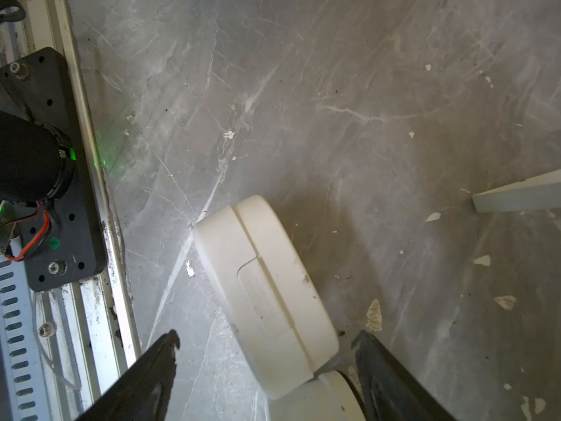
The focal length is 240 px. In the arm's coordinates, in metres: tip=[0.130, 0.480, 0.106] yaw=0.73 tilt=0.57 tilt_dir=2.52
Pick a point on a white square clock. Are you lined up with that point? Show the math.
White square clock: pixel (264, 285)
Where the gripper would land: (268, 329)
Error right in the image ~ -0.003 m
Error up in the image ~ 0.020 m
Image right, in the arm's axes = (cos(yaw), sin(yaw)) = (cos(0.73), sin(0.73)) = (0.745, 0.667)
Image up, in the arm's axes = (-sin(yaw), cos(yaw)) = (-0.667, 0.745)
Move = error right * image right + error up * image up = -0.003 * (0.745, 0.667) + 0.020 * (-0.667, 0.745) = (-0.016, 0.013) m
New position = tip + move = (0.130, 0.480) + (-0.016, 0.013) = (0.114, 0.493) m
Length of the move = sqrt((-0.016)**2 + 0.013**2) = 0.021 m
Lined up (within 0.02 m)? 0.021 >= 0.02, so no
